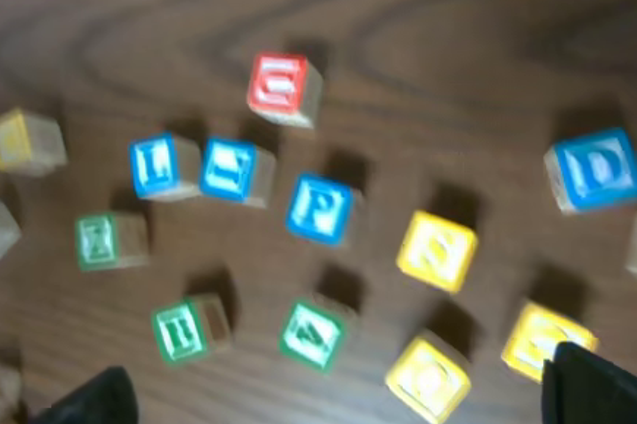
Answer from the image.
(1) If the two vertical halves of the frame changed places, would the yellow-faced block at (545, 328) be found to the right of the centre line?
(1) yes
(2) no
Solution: (2) no
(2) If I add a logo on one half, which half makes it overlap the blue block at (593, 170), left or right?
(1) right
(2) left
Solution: (1) right
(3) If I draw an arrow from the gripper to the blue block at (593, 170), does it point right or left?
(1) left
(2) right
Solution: (2) right
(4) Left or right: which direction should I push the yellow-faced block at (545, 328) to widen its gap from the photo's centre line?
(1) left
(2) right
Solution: (2) right
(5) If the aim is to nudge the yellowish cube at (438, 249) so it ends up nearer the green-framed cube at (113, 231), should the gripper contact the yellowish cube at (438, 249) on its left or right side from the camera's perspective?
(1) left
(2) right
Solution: (2) right
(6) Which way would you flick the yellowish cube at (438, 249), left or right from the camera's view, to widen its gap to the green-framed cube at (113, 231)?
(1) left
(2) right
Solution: (2) right
